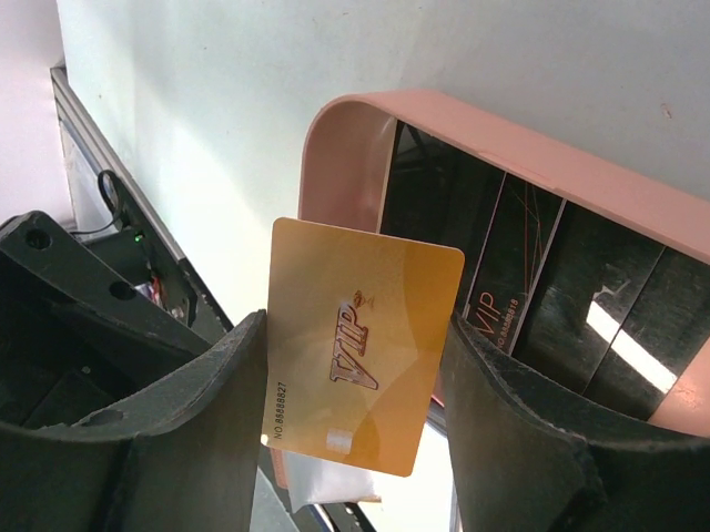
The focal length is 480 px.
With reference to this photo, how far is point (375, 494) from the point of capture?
0.322 meters

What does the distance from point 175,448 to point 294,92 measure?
23.0cm

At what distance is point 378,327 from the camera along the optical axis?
0.451ft

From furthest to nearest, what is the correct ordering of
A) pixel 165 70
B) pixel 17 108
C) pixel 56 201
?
pixel 56 201, pixel 17 108, pixel 165 70

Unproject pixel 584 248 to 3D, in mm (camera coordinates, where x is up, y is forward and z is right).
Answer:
(6, 155, 75)

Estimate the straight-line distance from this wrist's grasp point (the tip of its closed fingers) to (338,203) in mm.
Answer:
88

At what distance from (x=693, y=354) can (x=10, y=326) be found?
0.226 meters

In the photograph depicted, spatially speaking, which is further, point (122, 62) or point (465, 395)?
point (122, 62)

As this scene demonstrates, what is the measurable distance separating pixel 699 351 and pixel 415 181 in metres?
0.115

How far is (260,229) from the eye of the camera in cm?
34.2

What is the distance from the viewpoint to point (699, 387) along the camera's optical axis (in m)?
0.147

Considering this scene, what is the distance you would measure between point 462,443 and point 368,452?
4.6 centimetres

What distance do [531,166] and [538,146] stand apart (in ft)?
0.068

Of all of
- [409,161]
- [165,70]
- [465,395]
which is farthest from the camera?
[165,70]

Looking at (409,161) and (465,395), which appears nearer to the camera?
(465,395)

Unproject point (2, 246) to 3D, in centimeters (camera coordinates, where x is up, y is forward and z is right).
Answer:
(0.6, 15.9, -11.7)

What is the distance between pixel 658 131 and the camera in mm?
139

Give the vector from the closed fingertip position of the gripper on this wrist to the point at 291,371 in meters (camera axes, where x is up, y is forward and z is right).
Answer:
(-0.015, -0.004, -0.020)

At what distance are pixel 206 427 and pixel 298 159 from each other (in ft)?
0.718

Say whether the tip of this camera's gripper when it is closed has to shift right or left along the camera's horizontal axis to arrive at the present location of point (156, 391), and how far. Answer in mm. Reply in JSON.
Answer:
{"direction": "left", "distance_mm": 36}

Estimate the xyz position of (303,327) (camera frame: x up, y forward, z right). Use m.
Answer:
(-0.018, 0.140, -0.015)

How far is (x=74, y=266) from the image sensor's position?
17.2cm

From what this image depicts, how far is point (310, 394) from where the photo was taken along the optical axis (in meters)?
0.148

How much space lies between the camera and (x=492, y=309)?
0.615ft

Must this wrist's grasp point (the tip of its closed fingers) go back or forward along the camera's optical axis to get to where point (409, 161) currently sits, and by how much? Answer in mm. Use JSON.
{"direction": "forward", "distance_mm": 46}

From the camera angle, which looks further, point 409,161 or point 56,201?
point 56,201

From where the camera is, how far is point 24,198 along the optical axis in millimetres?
741
